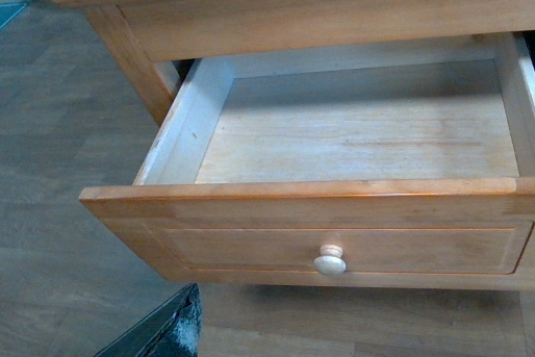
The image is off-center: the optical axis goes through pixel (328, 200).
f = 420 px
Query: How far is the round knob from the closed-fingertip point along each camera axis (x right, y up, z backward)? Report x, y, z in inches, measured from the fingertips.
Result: (-0.3, -1.0, -8.5)
